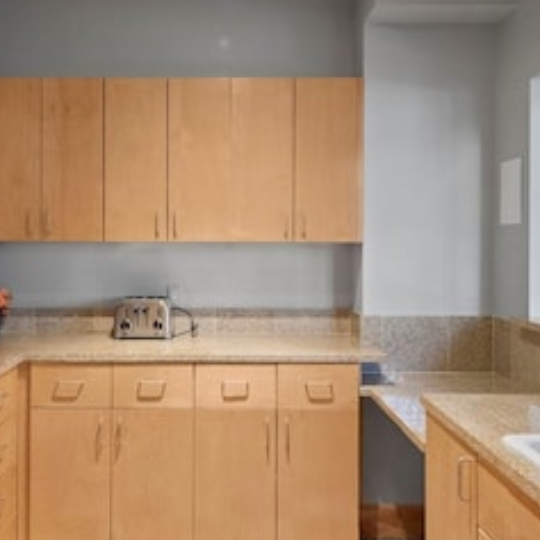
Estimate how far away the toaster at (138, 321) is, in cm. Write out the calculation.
Opposite edges: (113, 318), (173, 318)
Actual size ≈ 28.6 cm
Size in the image = 173 − 113 = 60 px
Focal length ≈ 720 px
Depth = focal length × actual size ÷ size in the image = 720 × 28.6 ÷ 60 = 343.2 cm
